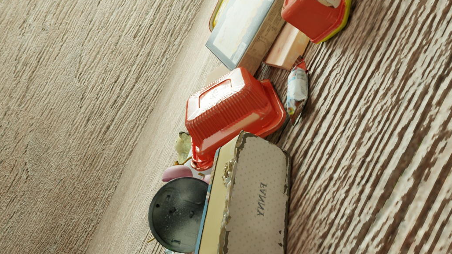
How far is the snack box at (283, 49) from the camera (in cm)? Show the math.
Opposite edges: (296, 28), (272, 66)
Actual size ≈ 8.0 cm
Apparent size = sqrt((296 - 272)^2 + (66 - 28)^2) = 45 px
Focal length ≈ 400 px
Distance from the camera = focal length * actual size / apparent size = 400 * 8.0 / 45 = 71.1 cm
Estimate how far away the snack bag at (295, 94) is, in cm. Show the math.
Opposite edges: (298, 56), (294, 125)
Actual size ≈ 9.8 cm
Apparent size = sqrt((298 - 294)^2 + (125 - 56)^2) = 69 px
Distance from the camera = focal length * actual size / apparent size = 400 * 9.8 / 69 = 56.8 cm
